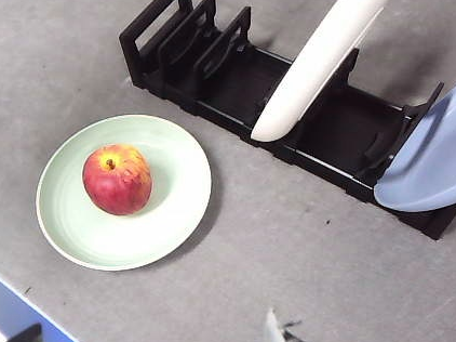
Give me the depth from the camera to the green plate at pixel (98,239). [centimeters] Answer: 53.9 centimeters.
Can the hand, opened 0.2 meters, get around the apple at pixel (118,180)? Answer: Yep.
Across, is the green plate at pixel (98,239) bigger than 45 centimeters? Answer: Nope.
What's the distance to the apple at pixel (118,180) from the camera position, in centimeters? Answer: 49.2 centimeters.
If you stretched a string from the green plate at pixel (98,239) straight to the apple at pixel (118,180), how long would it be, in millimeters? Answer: 80 millimeters.
